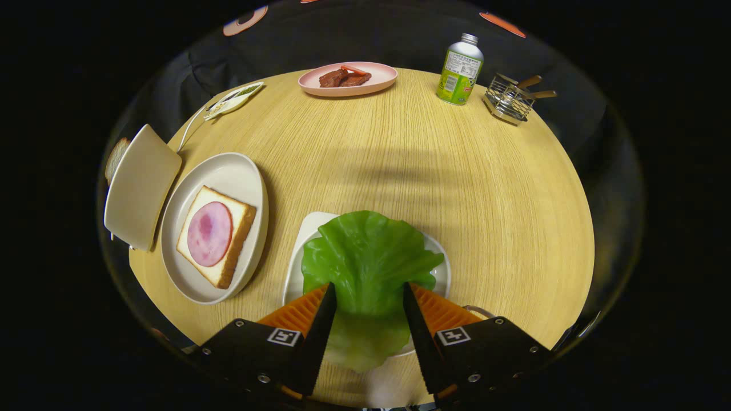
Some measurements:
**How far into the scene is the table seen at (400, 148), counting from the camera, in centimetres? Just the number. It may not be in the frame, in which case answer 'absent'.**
23

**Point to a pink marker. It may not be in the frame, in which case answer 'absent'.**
absent

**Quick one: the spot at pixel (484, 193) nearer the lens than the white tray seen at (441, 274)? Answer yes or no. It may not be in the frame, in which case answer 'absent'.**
no

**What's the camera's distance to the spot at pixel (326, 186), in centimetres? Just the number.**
21

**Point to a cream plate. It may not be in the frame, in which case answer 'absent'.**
(228, 171)

